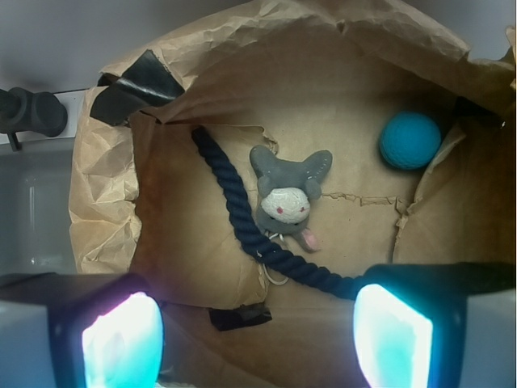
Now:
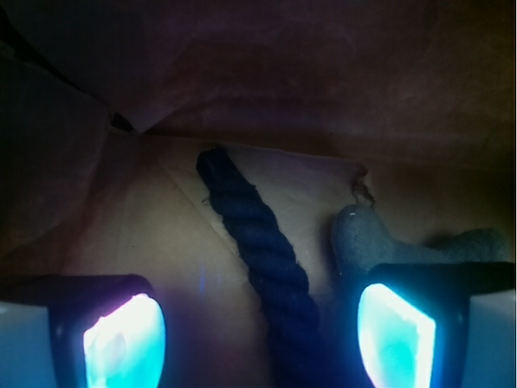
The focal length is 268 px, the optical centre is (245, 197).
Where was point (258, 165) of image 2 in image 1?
[220, 132]
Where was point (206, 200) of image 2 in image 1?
[197, 151]
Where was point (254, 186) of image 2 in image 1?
[216, 142]
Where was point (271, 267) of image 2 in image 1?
[224, 174]
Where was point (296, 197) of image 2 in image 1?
[238, 145]
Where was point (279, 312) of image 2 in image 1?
[229, 192]
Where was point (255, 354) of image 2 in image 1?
[226, 218]
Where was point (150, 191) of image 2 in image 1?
[173, 151]
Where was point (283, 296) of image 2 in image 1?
[229, 185]
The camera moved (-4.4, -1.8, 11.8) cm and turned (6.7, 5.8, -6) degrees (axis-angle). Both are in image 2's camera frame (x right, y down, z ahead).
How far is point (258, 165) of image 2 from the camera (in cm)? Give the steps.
Match in image 1: (220, 132)
Lens distortion: small
Corrected for the turn = (220, 132) rotated by (-6.7, -5.8, 6) degrees = (198, 160)
Shift in x = 198 - 258 = -60 px
Pixels from centre = 198 - 245 = -47 px
Depth = (focal length × move right - pixels from centre × move ahead) / shift = (268 × (-4.4) - (-47) × 11.8) / (-60) = (-1179.2 - (-554.6)) / (-60) = -624.6 / (-60) = 10.4 cm
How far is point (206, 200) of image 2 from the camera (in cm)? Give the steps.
Match in image 1: (197, 151)
Lens distortion: small
Corrected for the turn = (197, 151) rotated by (-6.7, -5.8, 6) degrees = (173, 176)
Shift in x = 173 - 206 = -33 px
Pixels from centre = 173 - 245 = -72 px
Depth = (focal length × move right - pixels from centre × move ahead) / shift = (268 × (-4.4) - (-72) × 11.8) / (-33) = (-1179.2 - (-849.6)) / (-33) = -329.6 / (-33) = 10.0 cm
